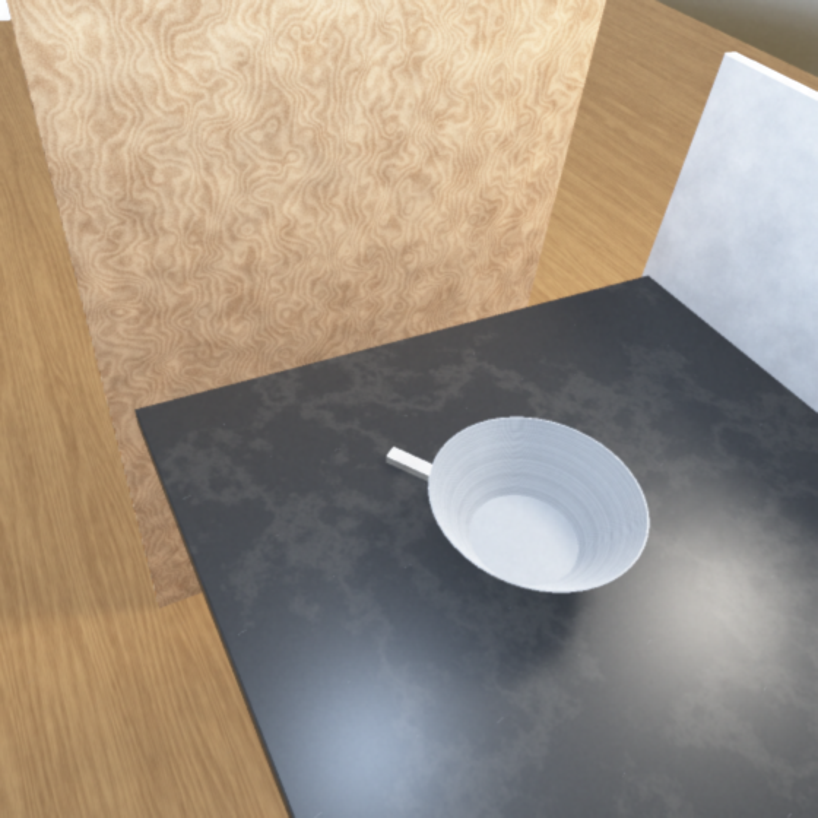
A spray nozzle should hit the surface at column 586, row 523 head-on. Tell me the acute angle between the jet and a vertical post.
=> 53 deg.
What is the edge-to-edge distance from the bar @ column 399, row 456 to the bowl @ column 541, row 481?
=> 42 mm.
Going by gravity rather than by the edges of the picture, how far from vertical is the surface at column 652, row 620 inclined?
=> 90 deg.
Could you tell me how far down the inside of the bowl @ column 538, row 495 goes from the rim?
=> 74 mm.
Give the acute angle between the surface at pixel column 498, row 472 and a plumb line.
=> 37 deg.
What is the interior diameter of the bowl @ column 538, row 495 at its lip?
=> 228 mm.
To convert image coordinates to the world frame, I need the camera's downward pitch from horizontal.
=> 44 deg.
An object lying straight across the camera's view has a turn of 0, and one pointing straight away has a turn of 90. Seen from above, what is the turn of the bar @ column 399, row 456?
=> 28 deg.
